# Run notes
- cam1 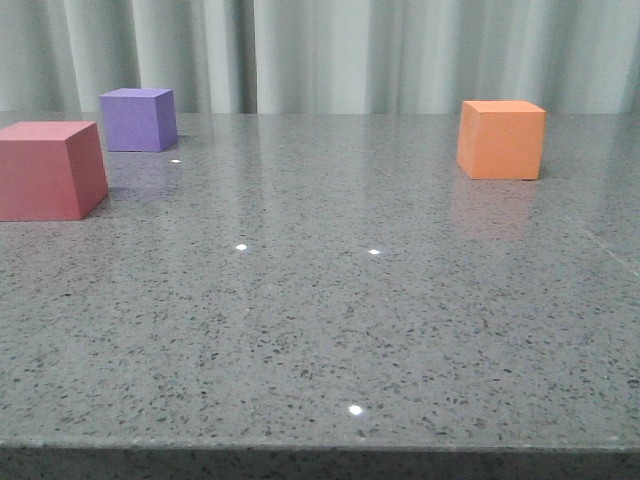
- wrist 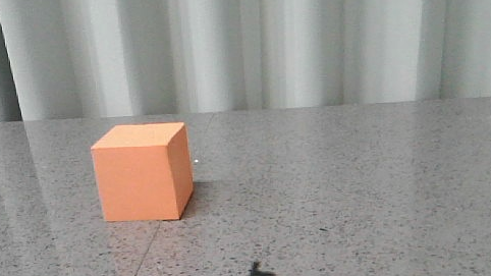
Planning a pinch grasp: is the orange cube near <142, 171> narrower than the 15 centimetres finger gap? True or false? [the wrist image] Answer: true
